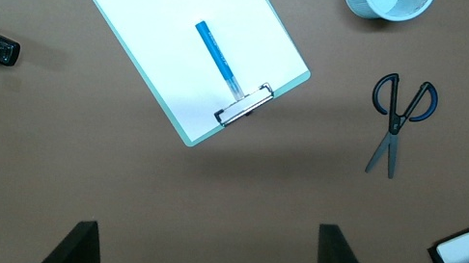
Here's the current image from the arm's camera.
what correction lines the end effector up with the clipboard at 191,10? horizontal and vertical left: 0.052 meters, then up: 0.143 meters
tcp to the clipboard at 191,10 along the approach axis, how far 0.407 meters
